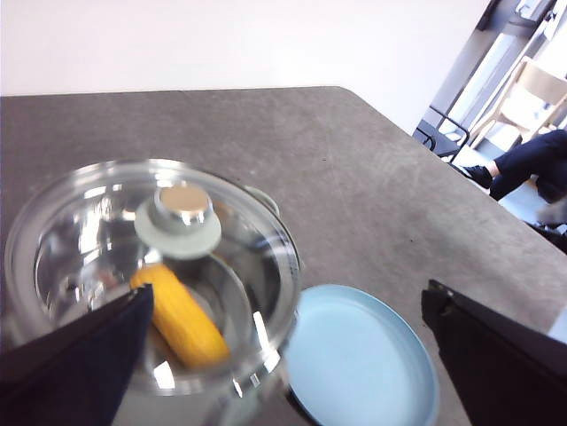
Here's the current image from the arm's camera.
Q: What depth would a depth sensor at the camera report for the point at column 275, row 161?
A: 77.1 cm
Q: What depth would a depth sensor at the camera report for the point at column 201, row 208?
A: 32.4 cm
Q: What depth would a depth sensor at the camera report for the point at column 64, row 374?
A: 8.7 cm
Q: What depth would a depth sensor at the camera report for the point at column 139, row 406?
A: 28.8 cm
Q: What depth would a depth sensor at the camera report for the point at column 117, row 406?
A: 10.9 cm
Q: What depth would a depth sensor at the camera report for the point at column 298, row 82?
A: 106.3 cm
